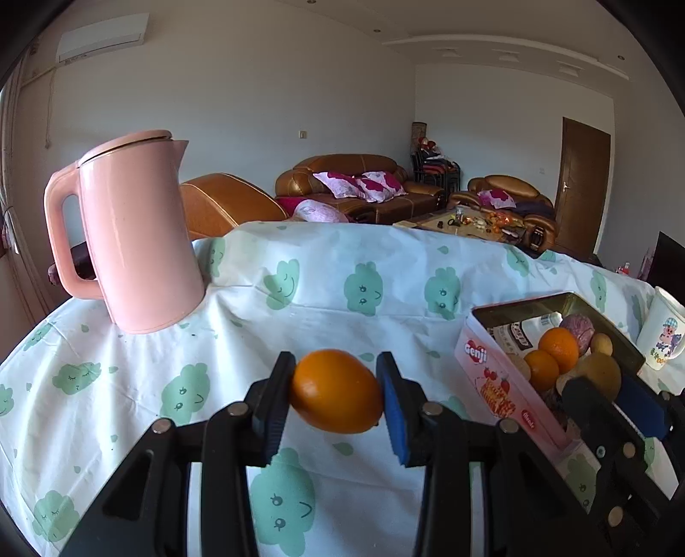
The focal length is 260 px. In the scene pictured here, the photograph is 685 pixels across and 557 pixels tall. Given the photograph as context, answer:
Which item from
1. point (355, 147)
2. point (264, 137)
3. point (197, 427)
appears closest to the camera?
point (197, 427)

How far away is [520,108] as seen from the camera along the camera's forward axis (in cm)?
248.8

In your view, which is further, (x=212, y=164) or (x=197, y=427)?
(x=212, y=164)

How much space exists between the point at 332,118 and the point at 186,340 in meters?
3.22

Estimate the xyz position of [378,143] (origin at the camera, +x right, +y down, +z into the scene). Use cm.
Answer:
(63.4, -217.0, 333.6)

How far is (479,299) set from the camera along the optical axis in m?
0.28

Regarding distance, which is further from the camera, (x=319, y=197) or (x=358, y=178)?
(x=358, y=178)

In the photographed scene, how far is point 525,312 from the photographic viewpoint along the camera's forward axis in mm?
232

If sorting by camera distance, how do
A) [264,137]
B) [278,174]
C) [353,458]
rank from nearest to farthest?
1. [353,458]
2. [264,137]
3. [278,174]

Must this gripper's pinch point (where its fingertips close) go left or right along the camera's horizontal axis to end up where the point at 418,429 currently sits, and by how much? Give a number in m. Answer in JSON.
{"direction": "right", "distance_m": 0.027}

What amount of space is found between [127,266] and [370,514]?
0.30 metres

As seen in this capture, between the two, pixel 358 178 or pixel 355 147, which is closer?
pixel 358 178

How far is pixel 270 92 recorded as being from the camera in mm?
1980

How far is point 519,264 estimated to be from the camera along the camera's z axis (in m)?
0.27

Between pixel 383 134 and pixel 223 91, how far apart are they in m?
2.48

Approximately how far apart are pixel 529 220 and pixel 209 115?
3613mm

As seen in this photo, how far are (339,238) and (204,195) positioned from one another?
1028 mm

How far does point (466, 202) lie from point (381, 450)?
3.62m

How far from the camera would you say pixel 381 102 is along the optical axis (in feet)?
10.05

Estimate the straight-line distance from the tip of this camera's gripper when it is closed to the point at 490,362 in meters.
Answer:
0.13

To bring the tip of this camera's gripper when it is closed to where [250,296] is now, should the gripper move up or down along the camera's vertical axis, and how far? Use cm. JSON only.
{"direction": "up", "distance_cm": 3.1}

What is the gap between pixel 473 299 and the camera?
28.0 cm

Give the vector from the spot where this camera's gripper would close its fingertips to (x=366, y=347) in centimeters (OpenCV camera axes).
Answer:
(2.9, 1.4, 10.4)

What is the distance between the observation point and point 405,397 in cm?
8.5

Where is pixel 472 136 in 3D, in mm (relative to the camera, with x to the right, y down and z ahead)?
(2230, -2548, 3263)

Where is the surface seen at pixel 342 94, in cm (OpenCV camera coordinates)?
(10.1, -248.0, 257.9)

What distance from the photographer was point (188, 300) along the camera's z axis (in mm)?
277
